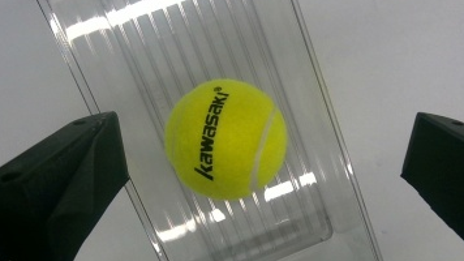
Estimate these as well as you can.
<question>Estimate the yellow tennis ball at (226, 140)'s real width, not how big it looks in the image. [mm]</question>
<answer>58 millimetres.</answer>
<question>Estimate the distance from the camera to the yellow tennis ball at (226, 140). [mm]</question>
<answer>130 millimetres.</answer>
